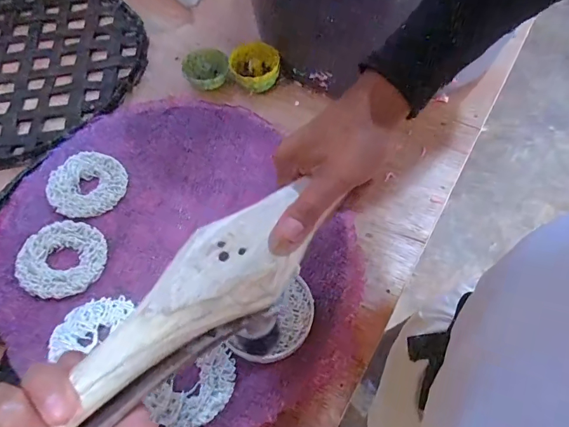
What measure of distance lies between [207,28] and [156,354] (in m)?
0.511

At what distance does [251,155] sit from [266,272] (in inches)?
9.40

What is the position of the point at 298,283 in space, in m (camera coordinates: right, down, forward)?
(0.013, 0.064, 0.366)

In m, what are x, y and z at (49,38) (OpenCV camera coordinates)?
(-0.335, -0.249, 0.568)

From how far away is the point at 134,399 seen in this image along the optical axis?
0.717ft

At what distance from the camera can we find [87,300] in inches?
14.34

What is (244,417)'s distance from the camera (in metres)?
0.312

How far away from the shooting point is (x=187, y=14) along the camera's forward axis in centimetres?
60.0

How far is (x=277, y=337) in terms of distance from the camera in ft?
1.115

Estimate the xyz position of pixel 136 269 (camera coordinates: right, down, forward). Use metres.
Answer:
(-0.142, 0.054, 0.382)

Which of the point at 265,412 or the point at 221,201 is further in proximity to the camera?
the point at 221,201

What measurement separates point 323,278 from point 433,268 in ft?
3.591

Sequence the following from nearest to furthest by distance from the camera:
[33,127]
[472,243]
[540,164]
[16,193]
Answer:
1. [16,193]
2. [33,127]
3. [472,243]
4. [540,164]

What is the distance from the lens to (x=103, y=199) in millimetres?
420

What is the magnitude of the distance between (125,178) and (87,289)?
126mm

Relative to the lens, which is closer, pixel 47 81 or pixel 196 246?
pixel 196 246

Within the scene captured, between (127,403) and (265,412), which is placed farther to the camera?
(265,412)

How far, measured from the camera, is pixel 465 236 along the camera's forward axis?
1388 millimetres

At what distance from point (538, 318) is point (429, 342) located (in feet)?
0.512

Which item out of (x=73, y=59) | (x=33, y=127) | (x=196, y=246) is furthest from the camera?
(x=73, y=59)

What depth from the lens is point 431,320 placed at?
1.329 feet

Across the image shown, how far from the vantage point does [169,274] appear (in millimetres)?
236

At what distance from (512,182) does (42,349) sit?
159.5cm
